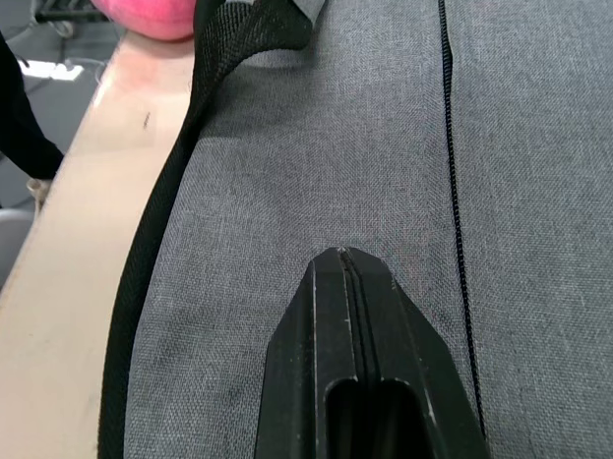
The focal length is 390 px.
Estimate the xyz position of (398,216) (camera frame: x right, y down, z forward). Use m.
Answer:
(0.025, -0.003, 0.103)

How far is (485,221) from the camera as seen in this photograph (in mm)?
97

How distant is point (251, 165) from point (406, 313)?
7.0cm

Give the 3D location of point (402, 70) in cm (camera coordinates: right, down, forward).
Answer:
(3.2, -5.2, 12.5)

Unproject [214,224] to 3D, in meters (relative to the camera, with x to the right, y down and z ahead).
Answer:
(-0.026, -0.001, 0.110)

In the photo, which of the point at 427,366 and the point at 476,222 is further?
the point at 476,222

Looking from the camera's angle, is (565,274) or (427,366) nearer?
(427,366)

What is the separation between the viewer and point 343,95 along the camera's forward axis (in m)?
0.125

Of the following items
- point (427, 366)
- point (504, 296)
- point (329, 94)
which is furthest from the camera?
point (329, 94)

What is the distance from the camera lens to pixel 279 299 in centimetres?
9.9

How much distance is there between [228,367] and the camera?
0.090 metres

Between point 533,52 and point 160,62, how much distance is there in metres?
0.157

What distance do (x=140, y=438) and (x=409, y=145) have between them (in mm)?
100

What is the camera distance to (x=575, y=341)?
0.081 m

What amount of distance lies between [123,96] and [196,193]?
92 millimetres

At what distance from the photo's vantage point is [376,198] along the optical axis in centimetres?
10.7

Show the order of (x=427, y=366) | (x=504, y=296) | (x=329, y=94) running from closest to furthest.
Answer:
(x=427, y=366), (x=504, y=296), (x=329, y=94)

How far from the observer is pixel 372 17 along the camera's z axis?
140 mm

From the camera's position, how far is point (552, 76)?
0.115 metres

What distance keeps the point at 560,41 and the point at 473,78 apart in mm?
32

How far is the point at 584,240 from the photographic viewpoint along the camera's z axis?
0.301 feet

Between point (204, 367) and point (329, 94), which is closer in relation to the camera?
point (204, 367)

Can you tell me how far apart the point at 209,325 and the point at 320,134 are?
65 mm
